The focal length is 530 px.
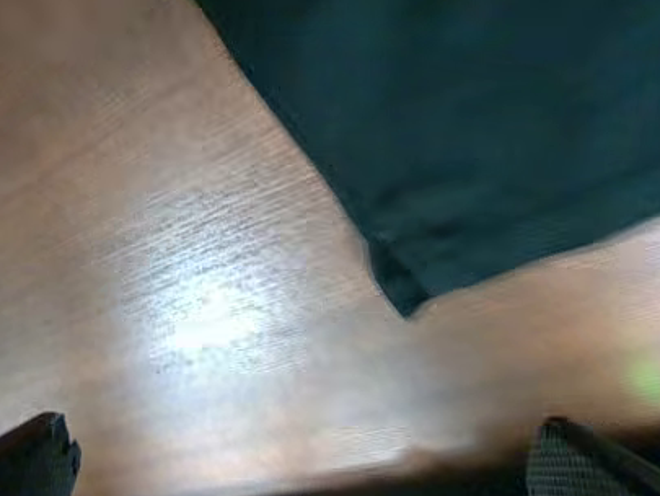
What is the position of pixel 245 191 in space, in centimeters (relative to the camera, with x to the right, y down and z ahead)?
(-3.1, -2.1, 19.3)

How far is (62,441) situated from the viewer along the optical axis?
0.09 metres

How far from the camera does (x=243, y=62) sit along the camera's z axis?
0.16 m

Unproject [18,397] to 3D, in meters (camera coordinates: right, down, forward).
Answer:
(-0.194, 0.093, 0.317)

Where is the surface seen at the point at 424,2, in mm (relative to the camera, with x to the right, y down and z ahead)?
(25, -66, 144)

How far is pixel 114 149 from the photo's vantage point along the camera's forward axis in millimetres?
189

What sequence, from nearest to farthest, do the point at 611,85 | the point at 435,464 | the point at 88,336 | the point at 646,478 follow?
the point at 646,478 → the point at 611,85 → the point at 88,336 → the point at 435,464

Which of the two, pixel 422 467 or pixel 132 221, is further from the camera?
pixel 422 467

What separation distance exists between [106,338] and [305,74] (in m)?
0.18

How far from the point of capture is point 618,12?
5.52 inches

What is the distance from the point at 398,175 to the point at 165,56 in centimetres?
8.5

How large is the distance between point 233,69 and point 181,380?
17.7cm

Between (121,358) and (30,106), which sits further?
(121,358)

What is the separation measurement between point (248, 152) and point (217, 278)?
6.5cm

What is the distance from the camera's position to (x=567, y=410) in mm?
247

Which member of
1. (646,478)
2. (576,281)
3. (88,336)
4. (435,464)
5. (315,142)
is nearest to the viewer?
(646,478)

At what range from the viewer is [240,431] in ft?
0.99

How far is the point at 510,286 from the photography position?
0.20 m

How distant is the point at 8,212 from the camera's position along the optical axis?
21.7 cm

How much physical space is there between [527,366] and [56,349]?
237 millimetres

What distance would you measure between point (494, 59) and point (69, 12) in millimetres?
129

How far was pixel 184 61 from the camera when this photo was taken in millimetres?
164

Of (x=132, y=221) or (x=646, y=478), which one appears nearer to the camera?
(x=646, y=478)
